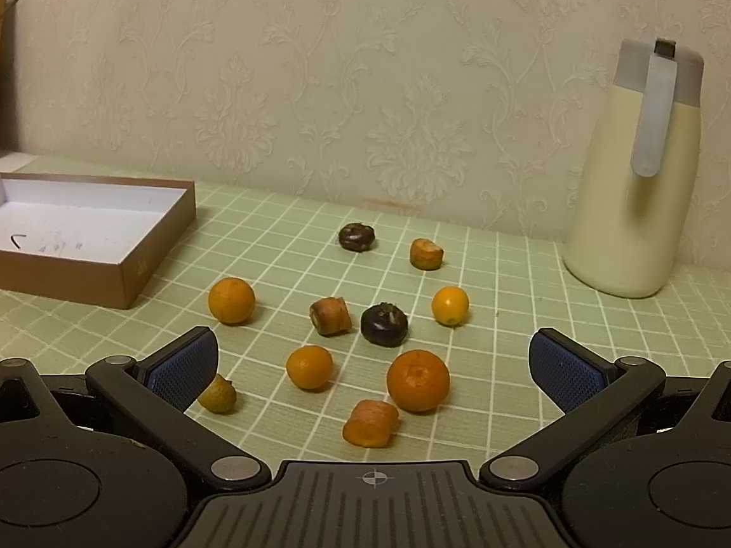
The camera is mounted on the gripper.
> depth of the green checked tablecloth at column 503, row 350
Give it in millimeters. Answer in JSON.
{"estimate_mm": 382}
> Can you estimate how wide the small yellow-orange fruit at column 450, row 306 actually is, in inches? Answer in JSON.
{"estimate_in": 1.3}
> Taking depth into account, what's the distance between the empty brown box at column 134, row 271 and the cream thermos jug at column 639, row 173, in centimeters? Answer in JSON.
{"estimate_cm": 46.2}
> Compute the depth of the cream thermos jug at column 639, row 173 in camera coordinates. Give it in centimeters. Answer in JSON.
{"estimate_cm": 37.8}
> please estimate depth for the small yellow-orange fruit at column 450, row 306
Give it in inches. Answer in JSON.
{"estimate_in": 15.7}
